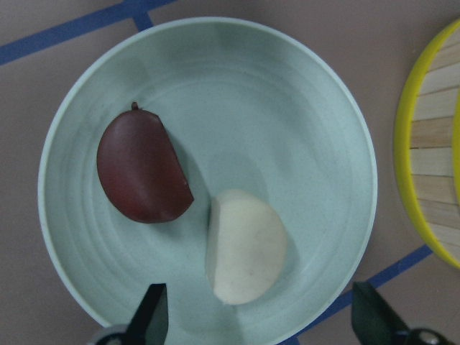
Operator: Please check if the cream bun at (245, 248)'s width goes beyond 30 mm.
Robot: yes
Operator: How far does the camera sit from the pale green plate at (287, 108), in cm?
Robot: 21.8 cm
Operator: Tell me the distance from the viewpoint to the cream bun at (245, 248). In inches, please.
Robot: 7.2 in
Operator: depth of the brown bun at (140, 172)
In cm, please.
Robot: 16.5 cm
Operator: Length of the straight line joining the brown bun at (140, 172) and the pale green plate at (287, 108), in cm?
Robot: 10.6 cm
